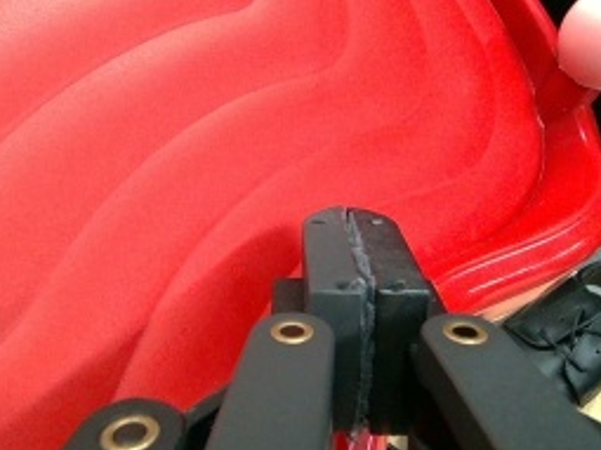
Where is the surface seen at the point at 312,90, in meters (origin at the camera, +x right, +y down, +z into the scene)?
(0.003, -0.035, 0.133)

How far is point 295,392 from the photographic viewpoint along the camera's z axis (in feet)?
0.199

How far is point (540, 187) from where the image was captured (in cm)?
16.3

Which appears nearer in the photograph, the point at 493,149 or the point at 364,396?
the point at 364,396

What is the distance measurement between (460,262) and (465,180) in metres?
0.036

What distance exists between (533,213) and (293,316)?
103 mm

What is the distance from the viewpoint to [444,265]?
0.415 ft

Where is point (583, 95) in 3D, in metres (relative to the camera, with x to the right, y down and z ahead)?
(0.092, -0.042, 0.169)

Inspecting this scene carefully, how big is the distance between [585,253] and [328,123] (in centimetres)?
7.7

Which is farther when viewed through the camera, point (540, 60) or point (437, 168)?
point (540, 60)

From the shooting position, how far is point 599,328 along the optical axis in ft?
1.314

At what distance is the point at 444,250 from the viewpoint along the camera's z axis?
138mm

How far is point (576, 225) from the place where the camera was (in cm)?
13.6

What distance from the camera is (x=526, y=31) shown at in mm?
176

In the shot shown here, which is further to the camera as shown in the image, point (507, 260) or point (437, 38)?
point (437, 38)

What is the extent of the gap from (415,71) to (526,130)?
0.048 meters

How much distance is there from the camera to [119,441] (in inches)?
2.25

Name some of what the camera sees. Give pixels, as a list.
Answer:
- red lid (88, 163)
